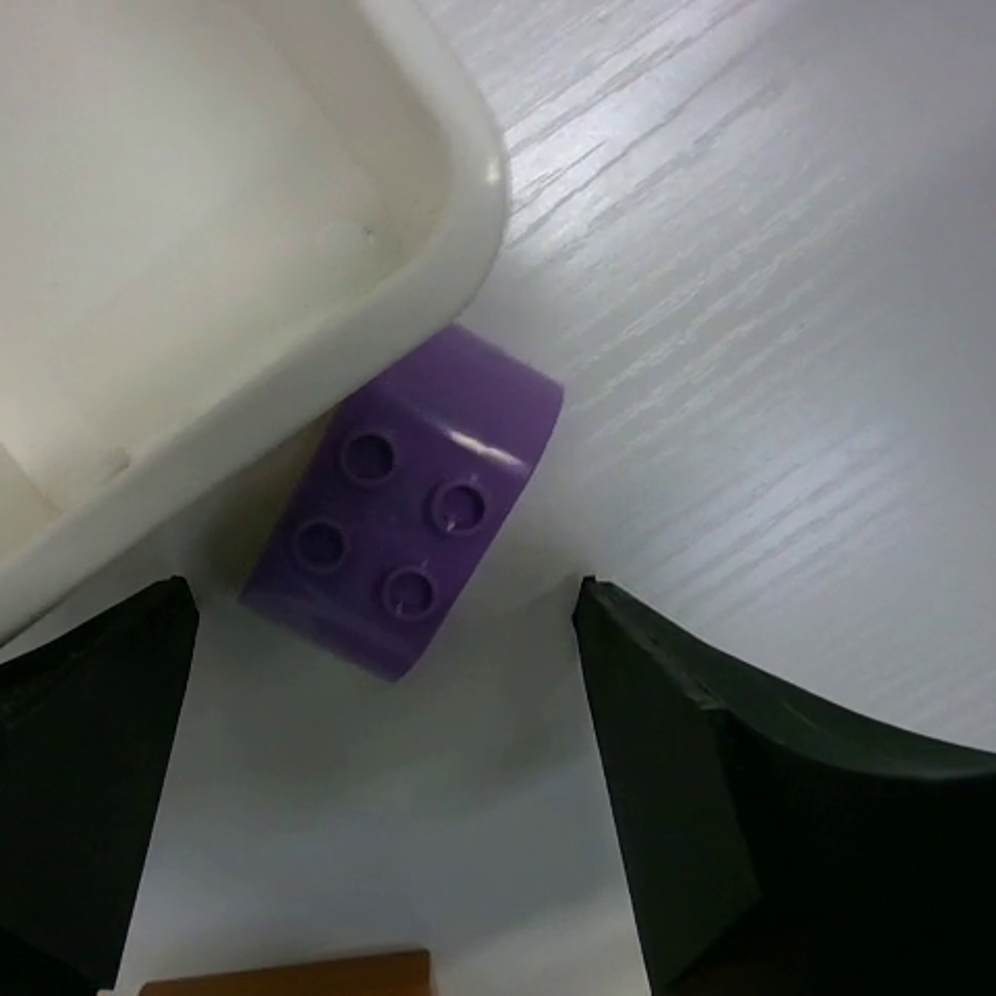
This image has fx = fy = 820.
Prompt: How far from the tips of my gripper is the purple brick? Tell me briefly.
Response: 1.1 inches from the fingertips.

